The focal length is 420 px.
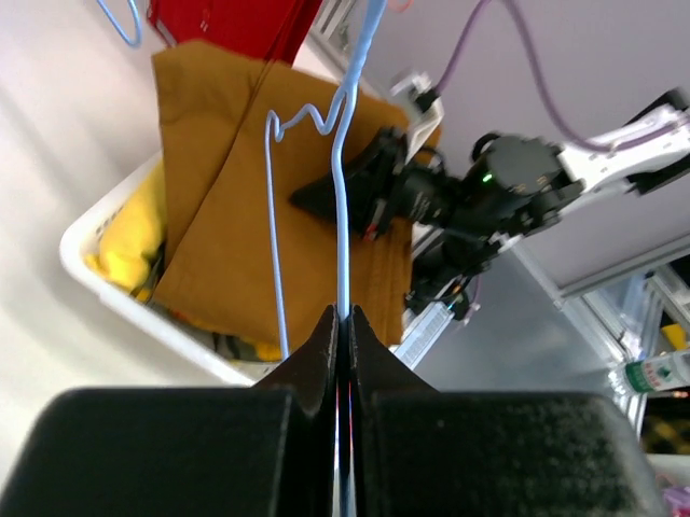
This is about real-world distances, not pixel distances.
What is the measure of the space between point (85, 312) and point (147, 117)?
0.965ft

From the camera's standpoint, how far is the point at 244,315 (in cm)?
39.9

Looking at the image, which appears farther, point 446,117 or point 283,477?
point 446,117

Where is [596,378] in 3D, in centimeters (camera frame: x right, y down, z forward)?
(51.3, 24.2, 86.4)

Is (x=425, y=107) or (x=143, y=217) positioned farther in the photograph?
(x=143, y=217)

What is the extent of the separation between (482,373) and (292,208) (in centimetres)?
45.3

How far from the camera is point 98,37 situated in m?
0.607

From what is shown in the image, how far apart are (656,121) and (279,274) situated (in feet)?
1.526

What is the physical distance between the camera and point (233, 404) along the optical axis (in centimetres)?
3.4

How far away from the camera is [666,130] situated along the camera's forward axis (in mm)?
479

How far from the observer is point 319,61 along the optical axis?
2.823 ft

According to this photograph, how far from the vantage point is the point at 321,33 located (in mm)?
842

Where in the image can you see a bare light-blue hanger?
(343, 259)

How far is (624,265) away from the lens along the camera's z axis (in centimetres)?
83.7

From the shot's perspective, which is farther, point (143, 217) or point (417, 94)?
point (143, 217)

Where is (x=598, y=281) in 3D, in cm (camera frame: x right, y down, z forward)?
(52.1, 4.1, 87.0)

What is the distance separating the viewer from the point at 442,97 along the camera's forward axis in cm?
89.7

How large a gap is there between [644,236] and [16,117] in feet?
3.327
